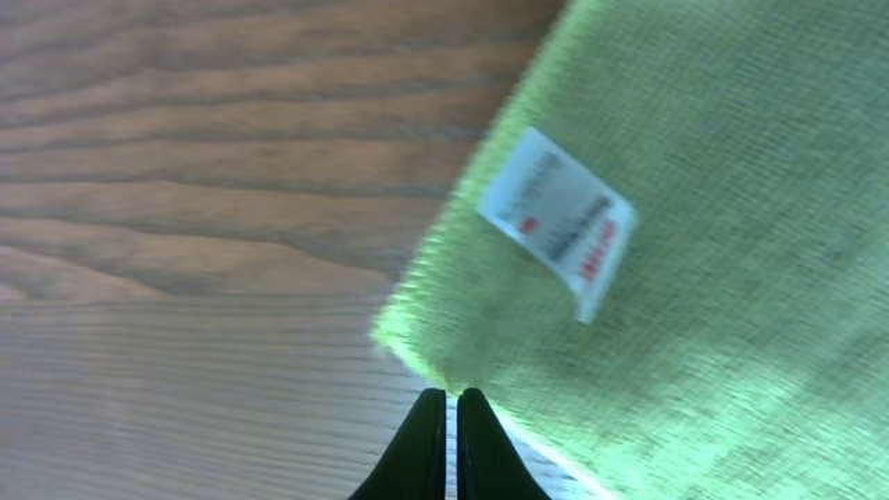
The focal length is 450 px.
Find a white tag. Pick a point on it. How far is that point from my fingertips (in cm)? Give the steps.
Where the fingertips would meet: at (443, 410), depth ≈ 9.5 cm
White tag: at (550, 206), depth ≈ 9.7 cm
Ahead = object depth − fingertip depth = 9.7 − 9.5 = 0.2 cm
Right of the fingertips ≈ 2.3 cm
Down from the fingertips ≈ -4.3 cm
Total distance = √(ahead² + right² + down²) = √(0.2² + 2.3² + (-4.3)²) = 4.9 cm
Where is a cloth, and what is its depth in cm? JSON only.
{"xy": [709, 396], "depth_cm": 9.2}
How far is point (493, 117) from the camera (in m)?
0.103
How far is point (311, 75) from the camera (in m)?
0.117
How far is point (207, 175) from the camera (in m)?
0.134
